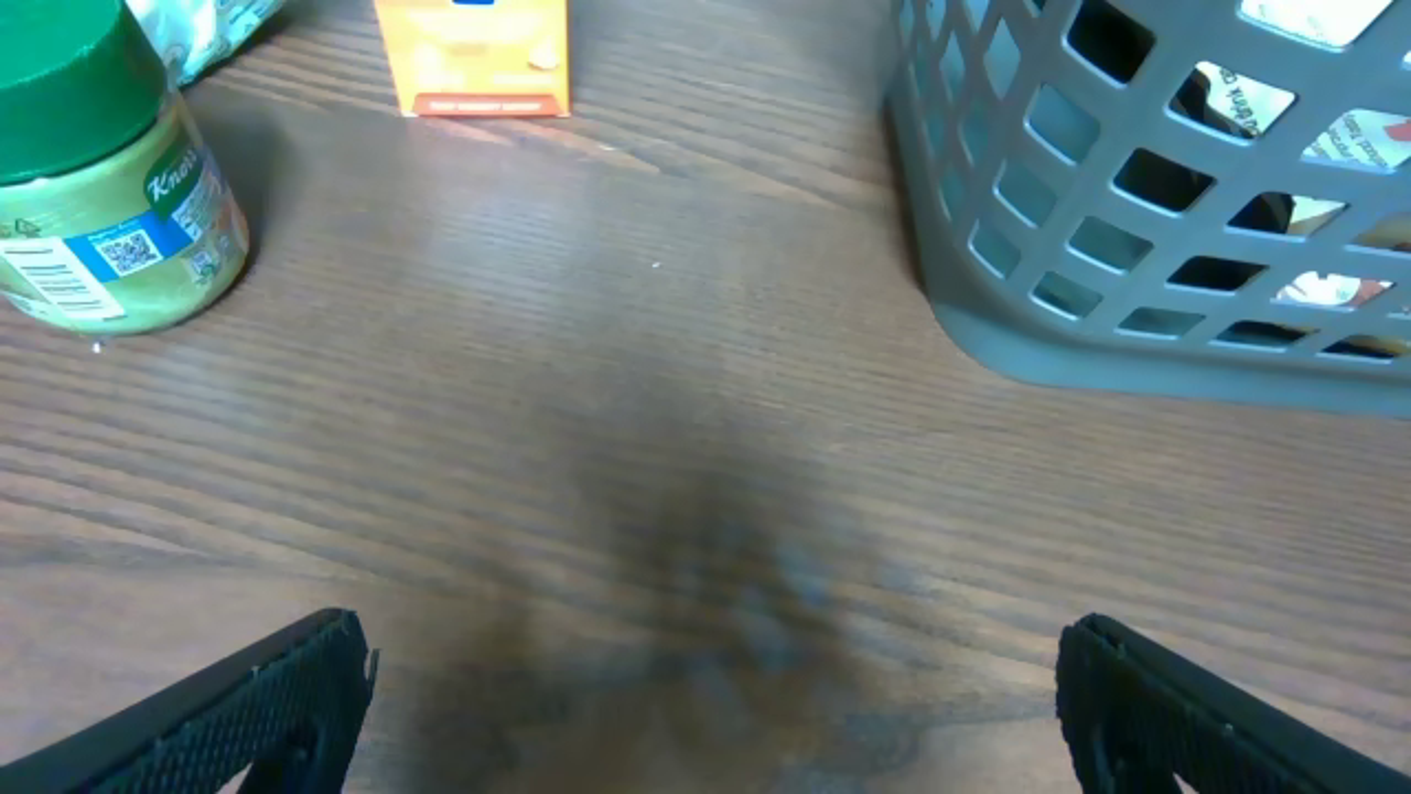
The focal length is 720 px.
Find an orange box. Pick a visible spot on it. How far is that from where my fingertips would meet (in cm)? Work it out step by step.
Where the fingertips would meet: pixel (704, 652), depth ≈ 9.5 cm
Orange box: pixel (470, 51), depth ≈ 27.0 cm
Forward = object depth - fingertip depth = 27.0 - 9.5 = 17.5 cm
Right of the fingertips ≈ -9.0 cm
Down from the fingertips ≈ -16.5 cm
Total distance = sqrt(forward^2 + right^2 + down^2) = sqrt(17.5^2 + (-9.0)^2 + (-16.5)^2) = 25.7 cm
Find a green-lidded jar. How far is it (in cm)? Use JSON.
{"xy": [100, 188], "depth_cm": 18.0}
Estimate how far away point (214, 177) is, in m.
0.212
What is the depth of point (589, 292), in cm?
25.2
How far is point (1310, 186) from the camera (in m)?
0.178
